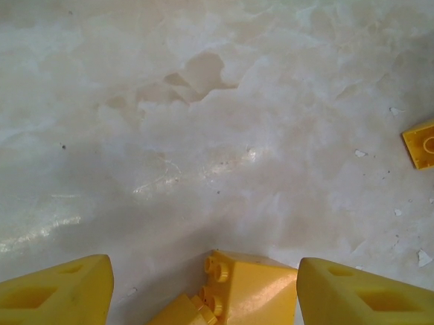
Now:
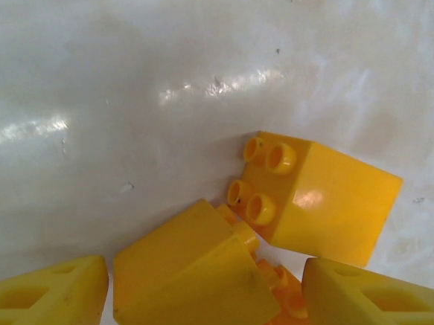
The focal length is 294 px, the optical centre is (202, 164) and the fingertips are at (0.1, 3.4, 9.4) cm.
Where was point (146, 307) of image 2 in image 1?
out of view
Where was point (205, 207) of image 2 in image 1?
[184, 298]
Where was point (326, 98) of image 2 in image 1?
[255, 215]
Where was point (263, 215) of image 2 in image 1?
[216, 310]
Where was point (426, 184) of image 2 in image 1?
[342, 259]
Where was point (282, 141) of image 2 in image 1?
[221, 261]
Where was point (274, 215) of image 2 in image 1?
[222, 309]
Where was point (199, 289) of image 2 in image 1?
out of view
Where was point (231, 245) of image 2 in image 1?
[198, 321]
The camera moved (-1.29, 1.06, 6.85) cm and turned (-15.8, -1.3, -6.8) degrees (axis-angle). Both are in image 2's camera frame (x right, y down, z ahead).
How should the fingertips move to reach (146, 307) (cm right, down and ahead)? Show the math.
Match in image 1: out of view, so can't triangulate
Depth ≈ 7.5 cm
Right of the camera = (x − centre x) × depth ÷ focal length = (146 − 202) × 7.5 ÷ 294 = -1.4 cm
Down from the camera = (y − centre y) × depth ÷ focal length = (307 − 164) × 7.5 ÷ 294 = 3.6 cm
From the fingertips = (right, down, depth) − fingertips = (-1.4, 3.6, 7.5) − (0.1, 3.4, 9.4) = (-1.5, 0.2, -1.9) cm
Between the fingers? yes
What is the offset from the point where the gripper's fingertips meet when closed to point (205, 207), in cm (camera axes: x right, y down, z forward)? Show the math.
Match in image 1: (184, 298)
Lens distortion: small
Corrected for the turn = (184, 298) rotated by (15.8, 1.3, 6.8) degrees = (182, 207)
Disparity in x = 182 − 205 = -23 px
Pixels from centre = 182 − 202 = -20 px
Depth = (focal length × move right − pixels from centre × move ahead) ÷ disparity = (294 × (-1.29) − (-20) × 6.85) ÷ (-23) = (-379.26 − (-137)) ÷ (-23) = -242.26 ÷ (-23) = 10.5 cm
Right of the camera = (x − centre x) × depth ÷ focal length = (205 − 202) × 10.5 ÷ 294 = 0.1 cm
Down from the camera = (y − centre y) × depth ÷ focal length = (207 − 164) × 10.5 ÷ 294 = 1.5 cm
From the fingertips = (right, down, depth) − fingertips = (0.1, 1.5, 10.5) − (0.1, 3.4, 9.4) = (0.0, -1.9, 1.1) cm
Between the fingers? no
